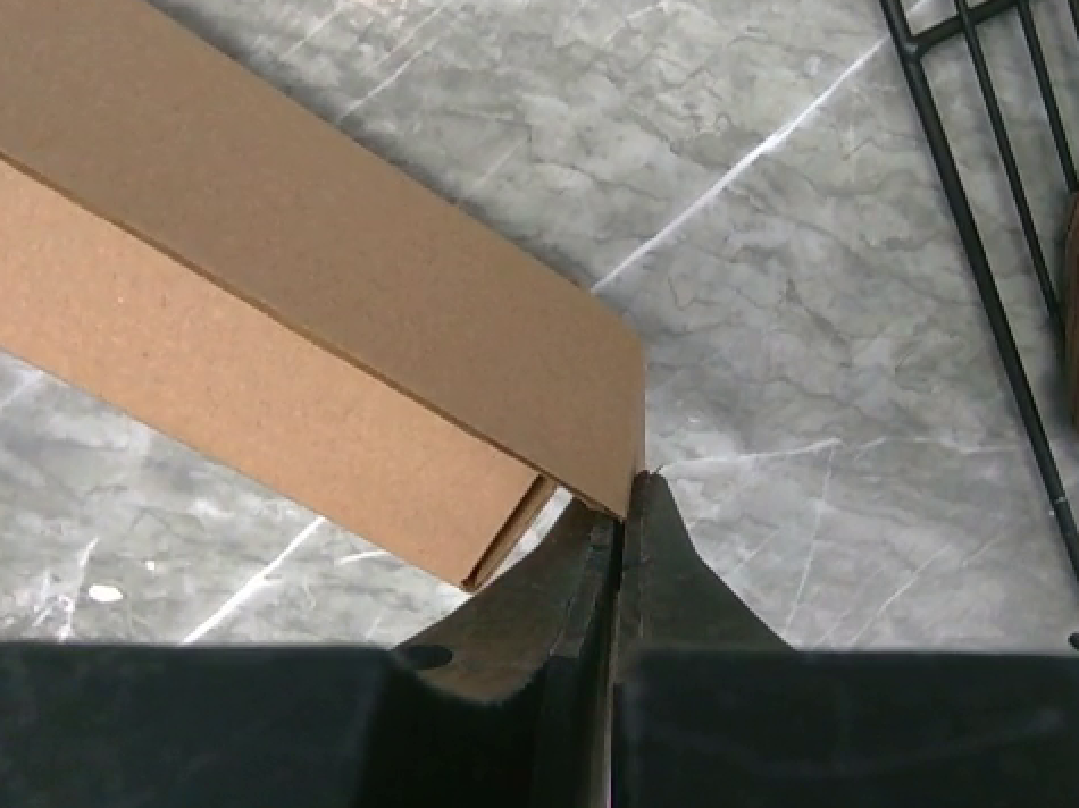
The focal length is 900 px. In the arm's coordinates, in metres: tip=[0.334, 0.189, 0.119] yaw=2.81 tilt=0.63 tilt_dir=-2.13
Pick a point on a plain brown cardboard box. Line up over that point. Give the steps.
Plain brown cardboard box: at (137, 219)
Going straight down, the gripper lands at: (579, 352)
Gap right in the picture ≈ -0.069 m
Gap up in the picture ≈ 0.046 m
Picture right, in the arm's axes = (cos(yaw), sin(yaw)) = (cos(2.81), sin(2.81)) = (-0.946, 0.326)
Picture up, in the arm's axes = (-sin(yaw), cos(yaw)) = (-0.326, -0.946)
Move = gap right × picture right + gap up × picture up = -0.069 × (-0.946, 0.326) + 0.046 × (-0.326, -0.946) = (0.050, -0.066) m
Goal = tip + move = (0.334, 0.189) + (0.050, -0.066) = (0.384, 0.123) m
Length of the move = √(0.050² + (-0.066)²) = 0.083 m
Lined up already (within 0.02 m)? 0.083 ≥ 0.02, so no
